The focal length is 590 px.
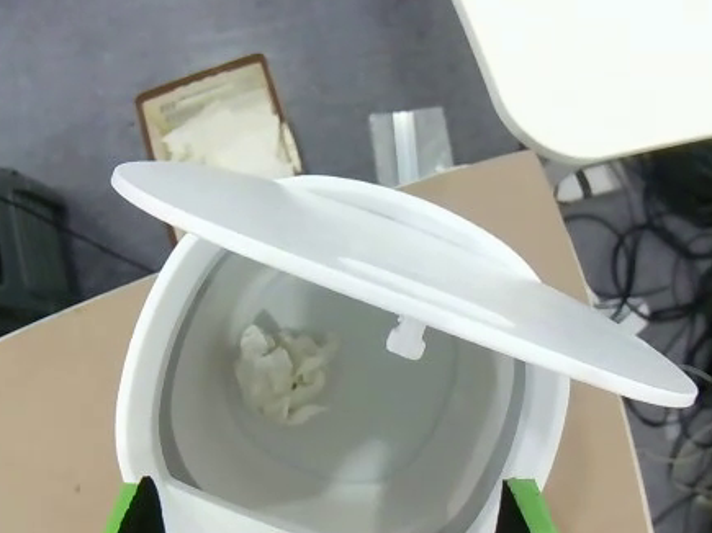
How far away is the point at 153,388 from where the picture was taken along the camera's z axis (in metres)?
0.173

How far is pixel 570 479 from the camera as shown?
298 mm

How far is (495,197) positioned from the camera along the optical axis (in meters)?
0.313

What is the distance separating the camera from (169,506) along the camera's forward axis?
6.55 inches

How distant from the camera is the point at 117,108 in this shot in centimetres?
120.2

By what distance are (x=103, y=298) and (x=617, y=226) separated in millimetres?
1125

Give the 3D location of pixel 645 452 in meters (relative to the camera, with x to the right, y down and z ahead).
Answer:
(0.633, 0.390, 1.137)

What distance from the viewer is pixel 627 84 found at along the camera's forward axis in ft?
1.068

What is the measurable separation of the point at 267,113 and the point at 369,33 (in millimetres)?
357

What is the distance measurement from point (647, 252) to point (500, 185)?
3.360 feet

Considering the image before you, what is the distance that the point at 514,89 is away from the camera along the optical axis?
32.4cm

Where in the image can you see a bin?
(342, 443)

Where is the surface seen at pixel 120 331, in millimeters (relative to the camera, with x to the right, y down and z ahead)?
(-127, 33, 301)

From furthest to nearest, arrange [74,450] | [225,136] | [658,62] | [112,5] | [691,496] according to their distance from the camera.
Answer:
1. [112,5]
2. [691,496]
3. [225,136]
4. [658,62]
5. [74,450]

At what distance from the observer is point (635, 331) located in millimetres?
1161

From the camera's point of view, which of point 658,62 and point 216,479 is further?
point 658,62

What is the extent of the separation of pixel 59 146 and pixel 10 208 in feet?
1.023

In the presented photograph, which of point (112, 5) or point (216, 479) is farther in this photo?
point (112, 5)
